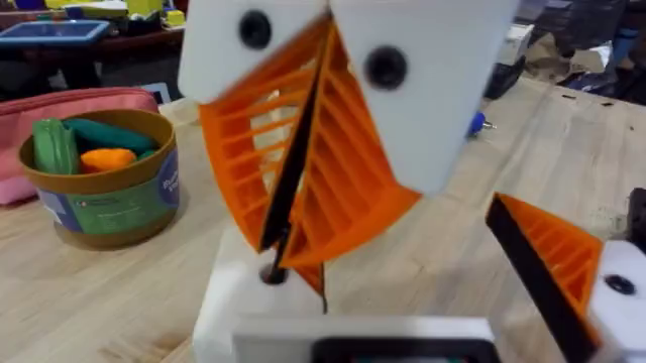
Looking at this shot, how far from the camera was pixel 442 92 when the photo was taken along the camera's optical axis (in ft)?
0.325

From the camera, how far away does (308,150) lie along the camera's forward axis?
0.142m

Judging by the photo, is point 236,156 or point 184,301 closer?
point 236,156

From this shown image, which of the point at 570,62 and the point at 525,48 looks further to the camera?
the point at 570,62

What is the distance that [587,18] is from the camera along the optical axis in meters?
1.422

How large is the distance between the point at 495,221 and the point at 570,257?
0.099 feet

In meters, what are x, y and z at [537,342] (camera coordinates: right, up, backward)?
(0.188, -0.136, -0.318)

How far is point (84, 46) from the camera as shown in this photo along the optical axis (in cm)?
120.5

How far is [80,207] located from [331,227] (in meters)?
0.294

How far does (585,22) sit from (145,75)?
3.154m

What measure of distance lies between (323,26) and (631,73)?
176.7cm

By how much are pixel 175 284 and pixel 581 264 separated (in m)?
0.321

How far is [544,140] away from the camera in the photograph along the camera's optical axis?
62.0 centimetres

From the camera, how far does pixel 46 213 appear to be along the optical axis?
41.9 cm

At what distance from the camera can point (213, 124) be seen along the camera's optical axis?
0.140 meters

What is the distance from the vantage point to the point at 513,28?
763mm

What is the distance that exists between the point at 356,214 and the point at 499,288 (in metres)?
0.297

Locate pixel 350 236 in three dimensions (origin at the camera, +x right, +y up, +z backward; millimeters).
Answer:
(11, -19, -133)

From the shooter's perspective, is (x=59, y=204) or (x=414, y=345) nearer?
(x=414, y=345)

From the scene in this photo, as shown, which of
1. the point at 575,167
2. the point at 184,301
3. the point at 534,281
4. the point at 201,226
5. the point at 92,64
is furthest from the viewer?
the point at 92,64

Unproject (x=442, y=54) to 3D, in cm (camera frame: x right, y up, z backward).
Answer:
(3.2, 3.4, -9.5)

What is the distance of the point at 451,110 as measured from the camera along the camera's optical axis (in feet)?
0.327

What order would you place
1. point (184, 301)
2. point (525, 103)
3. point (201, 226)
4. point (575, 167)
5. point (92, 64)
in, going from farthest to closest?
point (92, 64)
point (525, 103)
point (575, 167)
point (201, 226)
point (184, 301)
